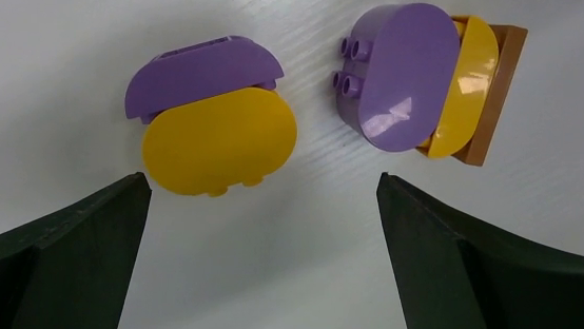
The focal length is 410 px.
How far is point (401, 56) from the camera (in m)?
0.168
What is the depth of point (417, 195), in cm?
11.6
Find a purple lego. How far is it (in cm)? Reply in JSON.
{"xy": [398, 52], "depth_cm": 16.7}
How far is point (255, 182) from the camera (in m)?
0.176
